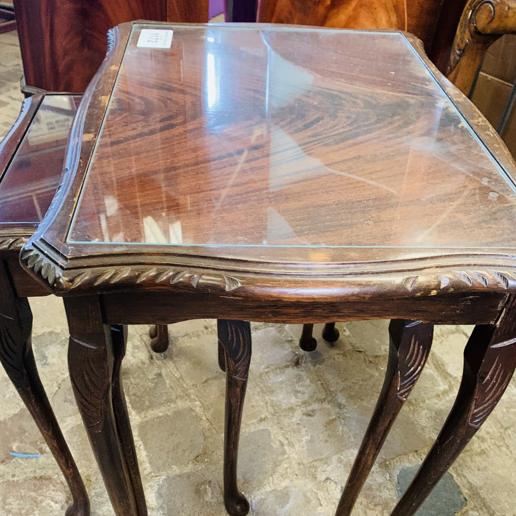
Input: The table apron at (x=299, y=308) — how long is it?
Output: Around 353 millimetres long.
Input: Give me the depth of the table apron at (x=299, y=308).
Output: Maybe 661 millimetres.
